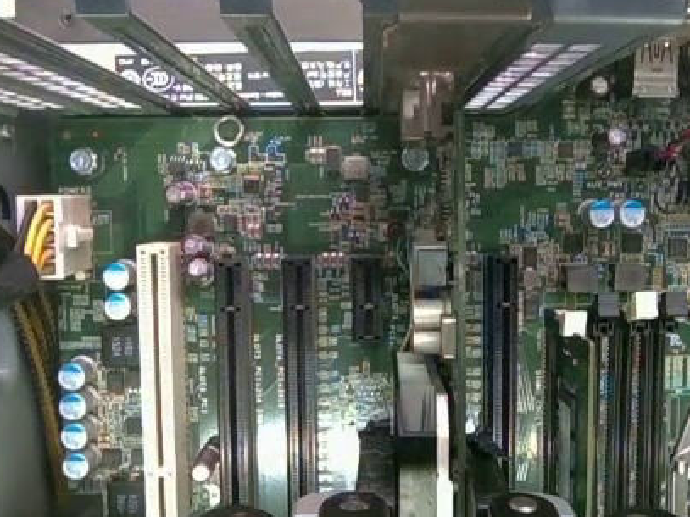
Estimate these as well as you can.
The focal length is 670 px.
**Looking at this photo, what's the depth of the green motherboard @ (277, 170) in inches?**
8.0 in.

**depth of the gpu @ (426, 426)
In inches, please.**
5.6 in.

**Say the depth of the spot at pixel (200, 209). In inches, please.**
8.1 in.

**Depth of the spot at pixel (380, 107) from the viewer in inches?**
7.5 in.

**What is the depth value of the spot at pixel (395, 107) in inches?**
7.5 in.

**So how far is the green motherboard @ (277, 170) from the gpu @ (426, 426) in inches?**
3.8 in.

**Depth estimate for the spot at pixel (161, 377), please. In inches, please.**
7.9 in.

